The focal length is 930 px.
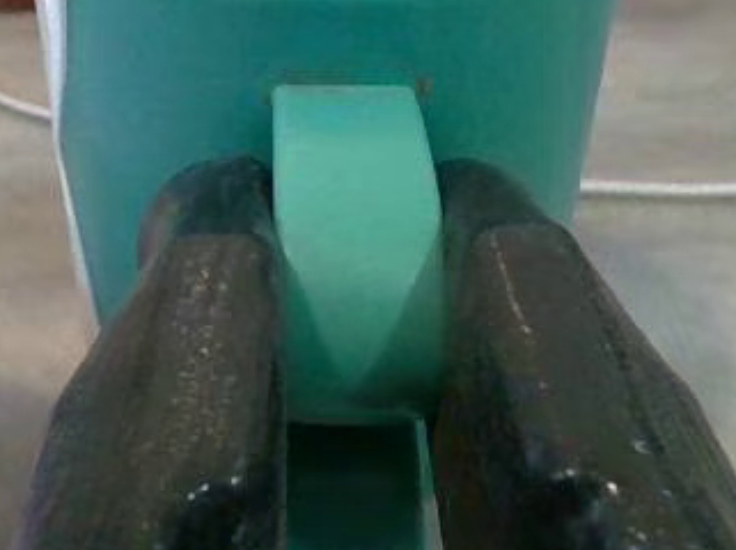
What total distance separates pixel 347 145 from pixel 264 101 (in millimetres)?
16

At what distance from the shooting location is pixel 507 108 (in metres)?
0.110

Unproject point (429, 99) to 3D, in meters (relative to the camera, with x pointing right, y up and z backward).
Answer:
(0.007, 0.020, -0.103)

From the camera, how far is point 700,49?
310mm

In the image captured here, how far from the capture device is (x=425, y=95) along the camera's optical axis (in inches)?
4.02

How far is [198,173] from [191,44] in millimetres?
14

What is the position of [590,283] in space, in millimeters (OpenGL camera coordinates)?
(17, 0, -72)

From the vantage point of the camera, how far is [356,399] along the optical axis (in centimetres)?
7.8

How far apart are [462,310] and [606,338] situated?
11 millimetres

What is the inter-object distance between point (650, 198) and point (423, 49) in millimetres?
150

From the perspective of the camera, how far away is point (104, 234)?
0.133 meters

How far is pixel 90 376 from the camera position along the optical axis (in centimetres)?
6.4

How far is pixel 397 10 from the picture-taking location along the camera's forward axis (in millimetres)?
94

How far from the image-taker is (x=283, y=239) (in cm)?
7.9

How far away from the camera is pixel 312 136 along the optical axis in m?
0.090

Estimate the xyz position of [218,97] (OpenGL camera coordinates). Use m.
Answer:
(-0.017, 0.020, -0.101)

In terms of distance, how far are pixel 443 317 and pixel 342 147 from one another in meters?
0.021
